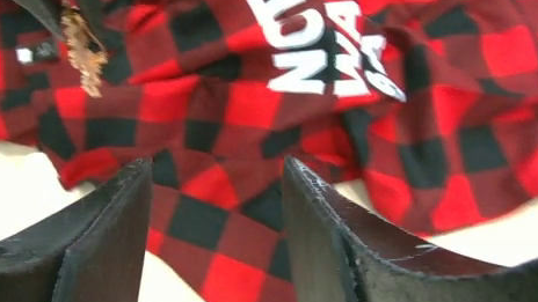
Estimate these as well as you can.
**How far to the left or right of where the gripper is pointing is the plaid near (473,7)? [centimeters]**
right: 22 centimeters

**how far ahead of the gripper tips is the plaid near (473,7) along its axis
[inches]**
approx. 9 inches

